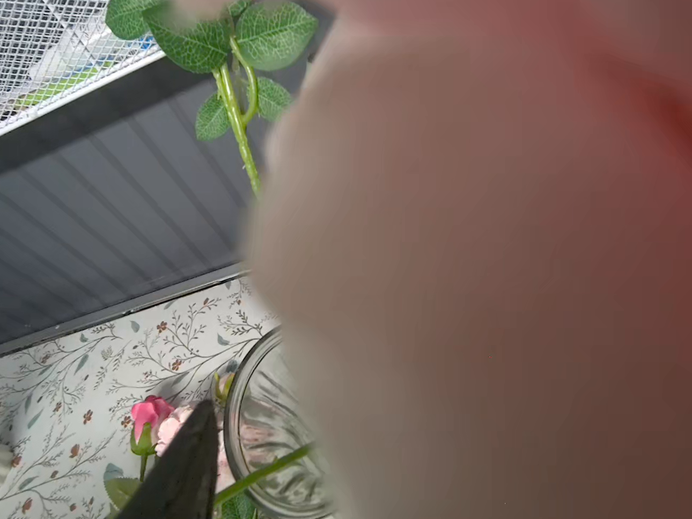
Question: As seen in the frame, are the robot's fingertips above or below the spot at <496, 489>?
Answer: above

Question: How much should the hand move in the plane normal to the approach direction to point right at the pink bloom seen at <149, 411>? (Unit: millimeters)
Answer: left 185 and down 308

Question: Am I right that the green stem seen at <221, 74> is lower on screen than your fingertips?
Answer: no

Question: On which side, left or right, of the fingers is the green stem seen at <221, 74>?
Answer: left

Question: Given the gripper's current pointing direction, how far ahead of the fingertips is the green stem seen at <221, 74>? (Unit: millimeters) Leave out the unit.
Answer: 132

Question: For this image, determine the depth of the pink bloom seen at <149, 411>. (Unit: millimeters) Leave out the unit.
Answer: 439

